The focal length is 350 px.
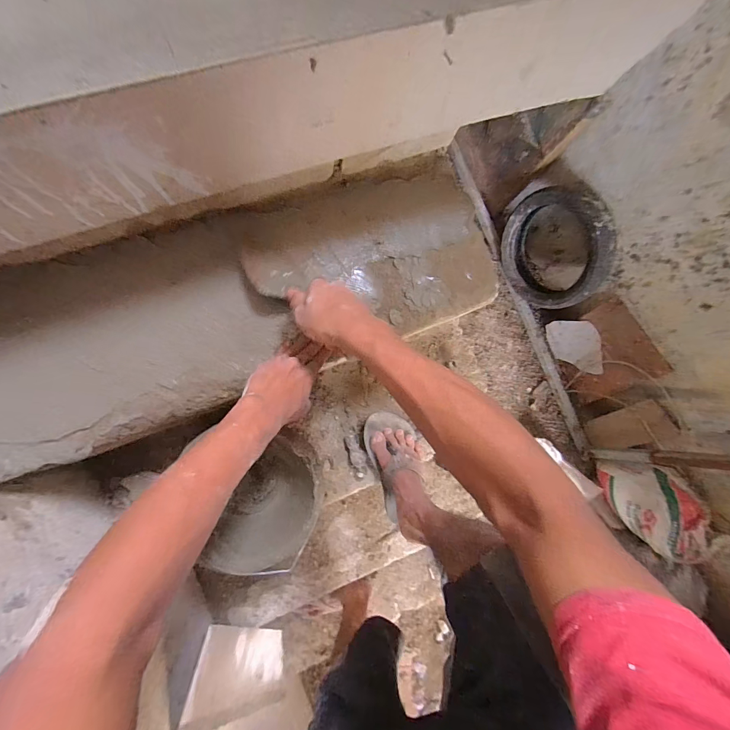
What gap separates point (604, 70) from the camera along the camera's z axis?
1.762ft

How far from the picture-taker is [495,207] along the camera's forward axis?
1.709m

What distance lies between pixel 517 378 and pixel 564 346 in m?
0.251

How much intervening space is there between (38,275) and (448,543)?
79.8 centimetres

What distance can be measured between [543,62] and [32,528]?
3.336 ft

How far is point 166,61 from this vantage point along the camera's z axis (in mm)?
317

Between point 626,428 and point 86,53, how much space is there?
6.046 ft

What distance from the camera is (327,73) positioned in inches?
15.15

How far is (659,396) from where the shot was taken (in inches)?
52.83

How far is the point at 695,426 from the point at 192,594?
1693 millimetres

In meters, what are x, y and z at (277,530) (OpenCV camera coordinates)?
(-0.170, 0.320, 0.679)

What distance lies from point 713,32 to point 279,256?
123.7 centimetres

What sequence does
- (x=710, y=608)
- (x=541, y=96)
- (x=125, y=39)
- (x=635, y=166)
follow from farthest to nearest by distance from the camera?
(x=710, y=608) > (x=635, y=166) > (x=541, y=96) > (x=125, y=39)

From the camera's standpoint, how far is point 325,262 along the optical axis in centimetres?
58.0

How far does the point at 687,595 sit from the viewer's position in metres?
1.486

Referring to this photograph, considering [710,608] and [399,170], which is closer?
[399,170]

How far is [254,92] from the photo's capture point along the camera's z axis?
37.5 centimetres

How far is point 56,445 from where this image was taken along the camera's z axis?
20.11 inches

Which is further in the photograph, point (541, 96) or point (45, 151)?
point (541, 96)

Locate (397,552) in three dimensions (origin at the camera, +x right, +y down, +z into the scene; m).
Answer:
(0.094, 0.546, 1.019)

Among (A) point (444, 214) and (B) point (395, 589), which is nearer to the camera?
(A) point (444, 214)

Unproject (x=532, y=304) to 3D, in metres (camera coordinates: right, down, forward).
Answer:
(0.788, -0.285, 1.641)

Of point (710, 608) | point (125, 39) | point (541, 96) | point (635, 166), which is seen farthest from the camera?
point (710, 608)
